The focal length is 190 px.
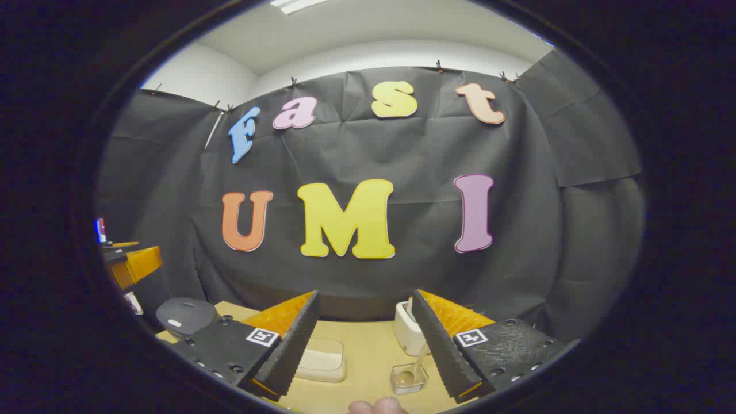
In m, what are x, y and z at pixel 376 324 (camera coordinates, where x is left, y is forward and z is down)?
(-0.053, 0.679, 0.468)

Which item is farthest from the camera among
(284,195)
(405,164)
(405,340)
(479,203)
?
(284,195)

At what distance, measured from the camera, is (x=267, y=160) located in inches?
29.12

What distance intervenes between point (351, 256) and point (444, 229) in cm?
32.9

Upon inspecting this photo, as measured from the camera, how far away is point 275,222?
0.712 metres

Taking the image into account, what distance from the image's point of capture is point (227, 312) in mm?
647

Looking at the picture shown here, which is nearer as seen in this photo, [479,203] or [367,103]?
[479,203]

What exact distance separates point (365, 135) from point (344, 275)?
23.64 inches

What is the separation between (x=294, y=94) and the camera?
744mm

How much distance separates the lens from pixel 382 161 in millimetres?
646

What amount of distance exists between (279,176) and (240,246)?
0.408 m

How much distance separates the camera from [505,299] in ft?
1.780

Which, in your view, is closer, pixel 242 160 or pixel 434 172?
pixel 434 172

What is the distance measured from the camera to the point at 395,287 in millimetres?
618

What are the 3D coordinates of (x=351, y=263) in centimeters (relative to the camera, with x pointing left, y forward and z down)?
(4.5, 64.6, 15.4)

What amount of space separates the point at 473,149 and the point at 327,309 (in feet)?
2.938

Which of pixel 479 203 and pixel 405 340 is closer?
pixel 405 340

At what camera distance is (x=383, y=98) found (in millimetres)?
653

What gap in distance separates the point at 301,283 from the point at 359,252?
0.278 metres

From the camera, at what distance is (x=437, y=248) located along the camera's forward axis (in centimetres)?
58.4

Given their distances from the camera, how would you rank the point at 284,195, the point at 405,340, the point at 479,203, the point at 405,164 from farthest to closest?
the point at 284,195 > the point at 405,164 > the point at 479,203 > the point at 405,340

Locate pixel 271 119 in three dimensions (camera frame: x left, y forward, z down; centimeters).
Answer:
(48.0, 75.0, -61.7)

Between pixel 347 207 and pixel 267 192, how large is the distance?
1.250ft
